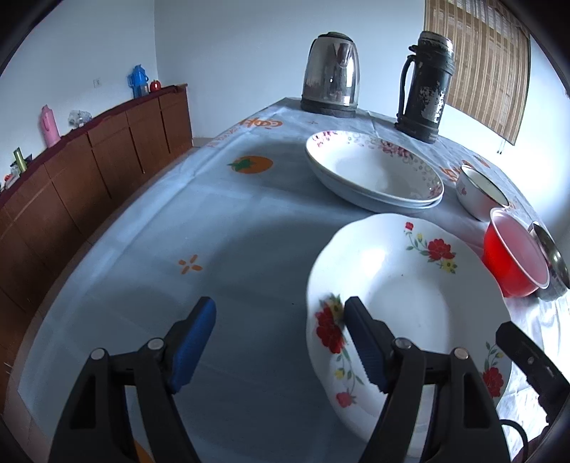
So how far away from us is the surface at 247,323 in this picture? 13.1 cm
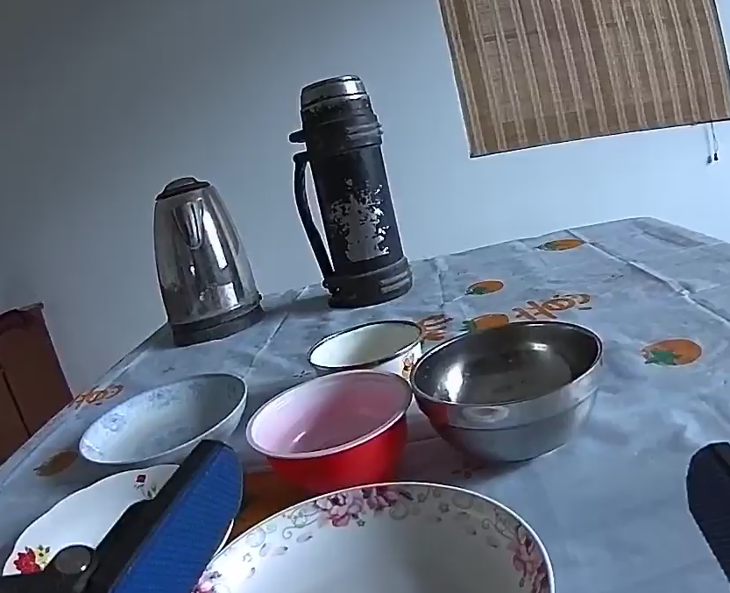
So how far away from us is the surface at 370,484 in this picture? 32.1 cm
